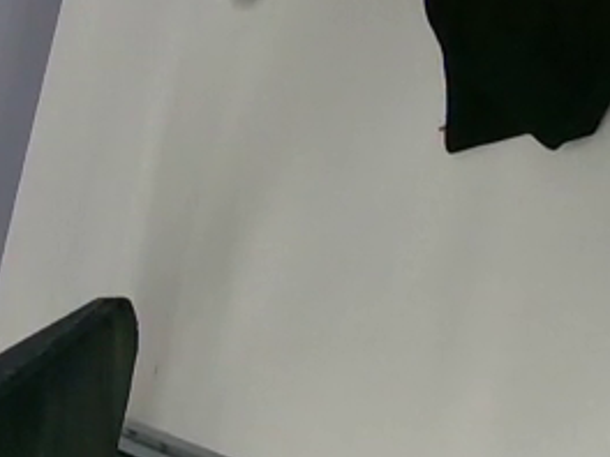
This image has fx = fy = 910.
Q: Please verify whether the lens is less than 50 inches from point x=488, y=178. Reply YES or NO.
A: YES
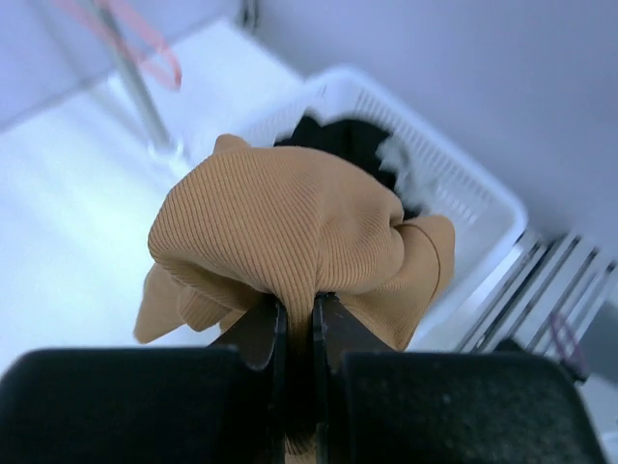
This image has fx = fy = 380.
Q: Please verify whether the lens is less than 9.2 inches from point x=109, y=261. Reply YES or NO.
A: NO
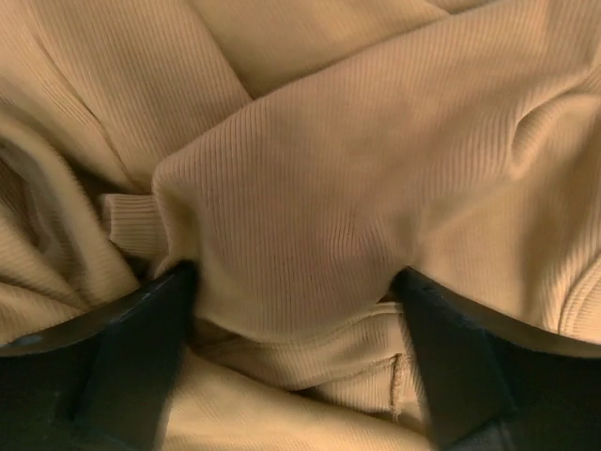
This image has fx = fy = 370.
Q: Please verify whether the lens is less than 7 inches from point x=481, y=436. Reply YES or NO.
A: YES
